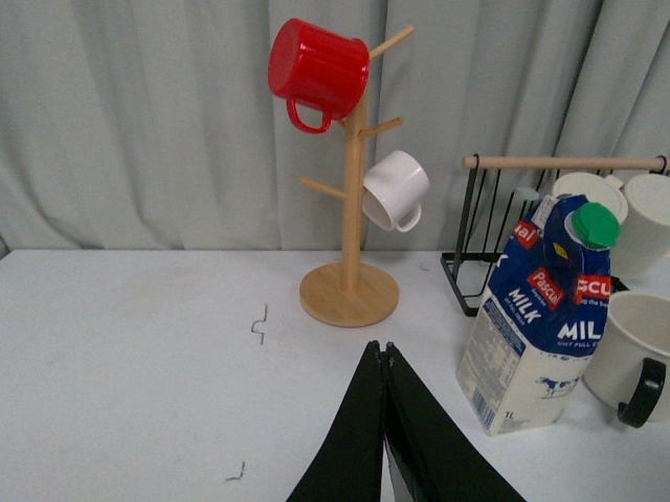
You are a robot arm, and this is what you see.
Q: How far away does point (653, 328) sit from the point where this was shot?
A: I'd say 41.3 centimetres.
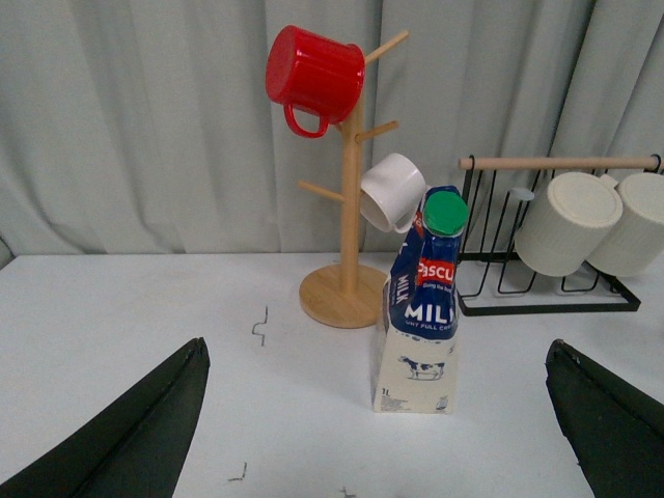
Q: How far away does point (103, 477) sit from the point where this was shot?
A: I'd say 6.2 centimetres.
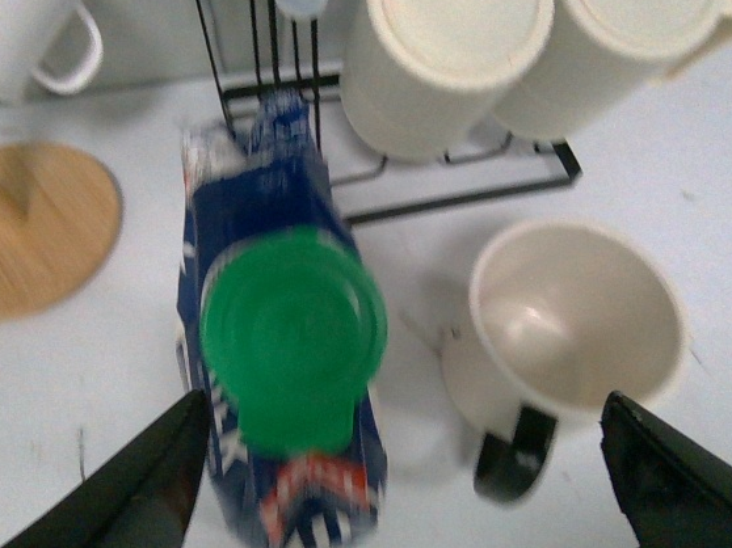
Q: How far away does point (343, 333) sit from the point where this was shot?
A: I'd say 8.1 centimetres.
